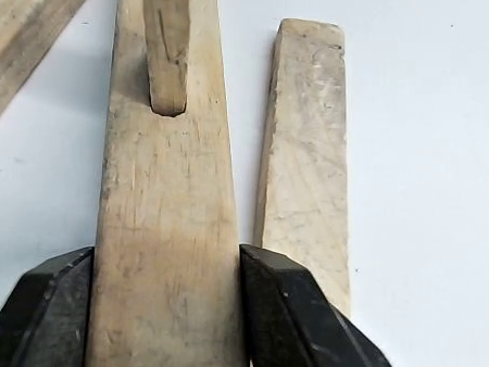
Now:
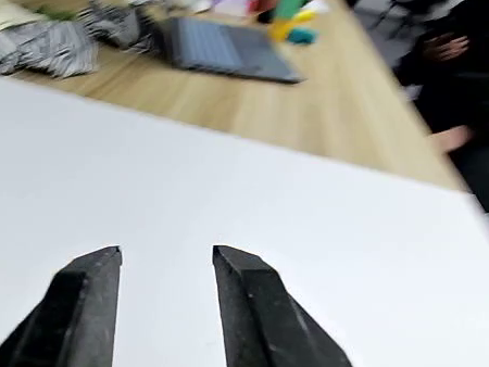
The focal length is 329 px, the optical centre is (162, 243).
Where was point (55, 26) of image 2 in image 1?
out of view
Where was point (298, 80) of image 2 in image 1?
out of view
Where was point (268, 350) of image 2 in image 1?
on the gripper
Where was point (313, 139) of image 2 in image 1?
out of view
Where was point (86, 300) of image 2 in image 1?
on the gripper
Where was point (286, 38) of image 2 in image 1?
out of view
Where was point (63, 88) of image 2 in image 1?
out of view
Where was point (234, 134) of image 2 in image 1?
out of view
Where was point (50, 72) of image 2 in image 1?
out of view
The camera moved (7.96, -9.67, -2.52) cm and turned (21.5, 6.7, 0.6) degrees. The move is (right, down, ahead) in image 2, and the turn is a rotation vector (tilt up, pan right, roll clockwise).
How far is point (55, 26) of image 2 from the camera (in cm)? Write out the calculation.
In image 1: out of view, so can't triangulate
Depth ≈ 53.1 cm
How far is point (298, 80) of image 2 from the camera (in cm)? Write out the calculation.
In image 1: out of view, so can't triangulate
Depth ≈ 60.2 cm
